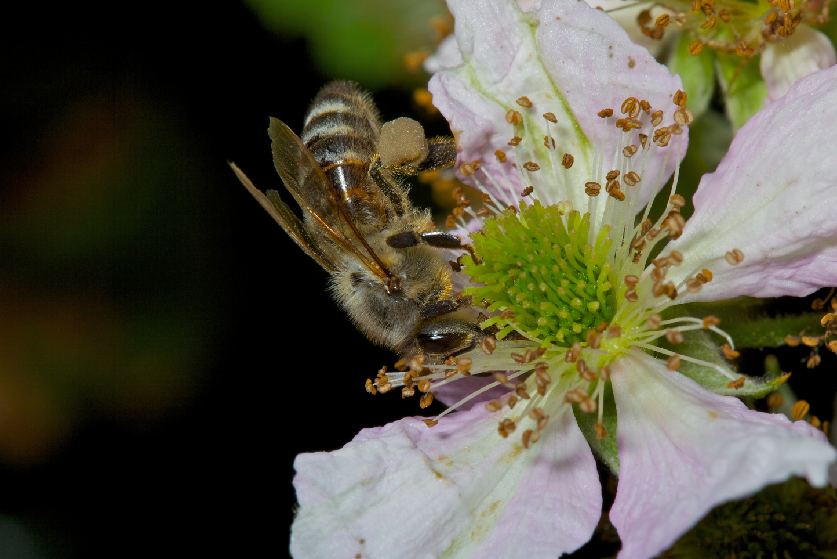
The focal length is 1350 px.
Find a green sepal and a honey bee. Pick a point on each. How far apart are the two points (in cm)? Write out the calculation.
Green sepal: at (714, 377), depth: about 5.5 cm
Honey bee: at (372, 222), depth: about 6.0 cm
Gap across the image: about 1.6 cm
Depth gap = 6.0 - 5.5 = 0.5 cm
Distance = sqrt(gap across the image^2 + depth gap^2) = sqrt(1.6^2 + 0.5^2) = 1.7 cm
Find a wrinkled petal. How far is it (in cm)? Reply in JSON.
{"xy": [694, 456], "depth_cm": 5.1}
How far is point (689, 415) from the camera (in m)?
0.053
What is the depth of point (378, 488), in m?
0.055
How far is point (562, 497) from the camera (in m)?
0.054
